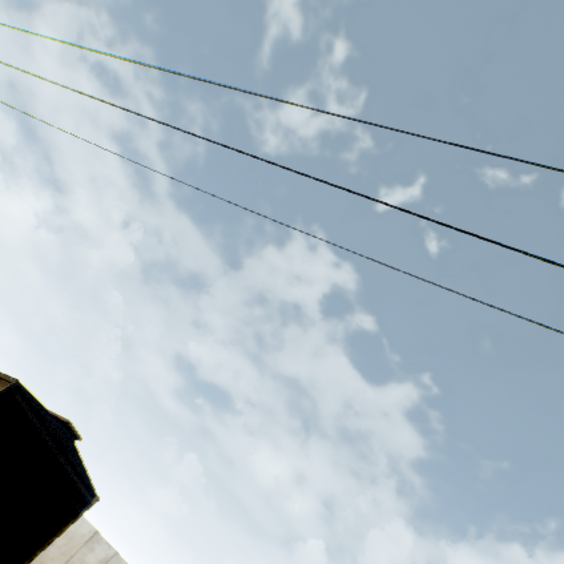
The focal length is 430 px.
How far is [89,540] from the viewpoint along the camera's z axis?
1572 cm

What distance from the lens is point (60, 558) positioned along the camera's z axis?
1528 centimetres

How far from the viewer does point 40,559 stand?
1525cm

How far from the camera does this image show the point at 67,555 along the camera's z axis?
50.3 ft

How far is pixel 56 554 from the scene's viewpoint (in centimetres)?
1539
